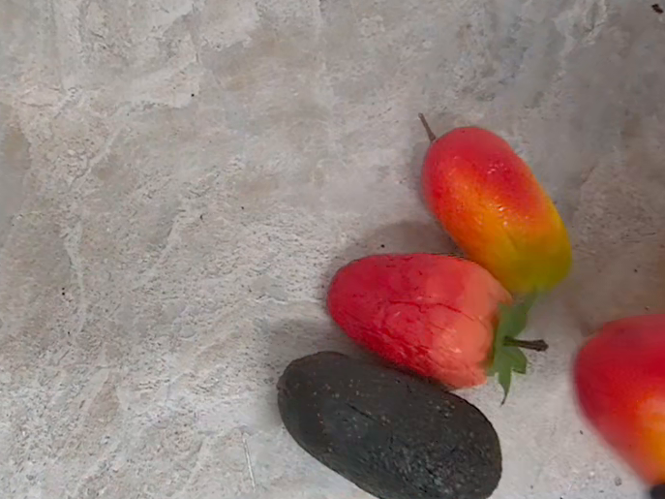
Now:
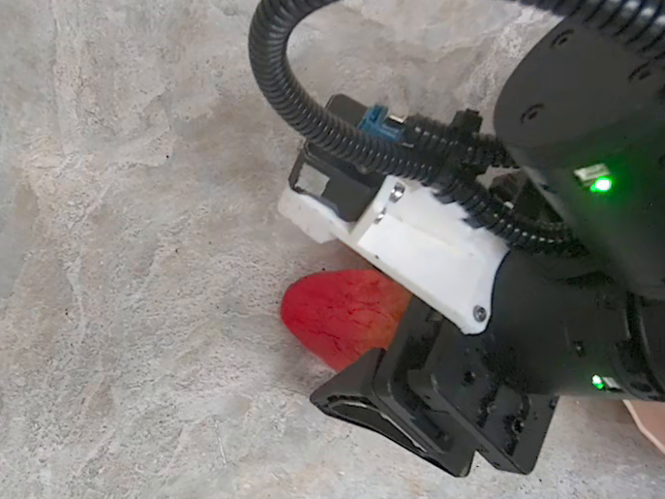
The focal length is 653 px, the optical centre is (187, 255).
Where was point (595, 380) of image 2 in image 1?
moved
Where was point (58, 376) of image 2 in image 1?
[52, 373]
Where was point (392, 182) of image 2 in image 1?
moved
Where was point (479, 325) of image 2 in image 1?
moved
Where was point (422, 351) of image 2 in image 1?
moved
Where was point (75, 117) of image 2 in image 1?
[79, 42]
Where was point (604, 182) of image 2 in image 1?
moved
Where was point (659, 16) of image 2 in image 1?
moved
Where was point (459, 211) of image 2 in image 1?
moved
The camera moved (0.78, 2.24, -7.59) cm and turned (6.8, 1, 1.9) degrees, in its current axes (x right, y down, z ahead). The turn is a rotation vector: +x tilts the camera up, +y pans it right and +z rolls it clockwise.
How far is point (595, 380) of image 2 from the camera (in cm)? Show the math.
In image 1: it moved, so can't triangulate
Depth by eye ~ 20.3 cm
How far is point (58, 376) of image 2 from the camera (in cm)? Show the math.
In image 1: (52, 373)
Lens distortion: small, but non-square pixels can throw off triangulation
Depth by eye ~ 35.2 cm
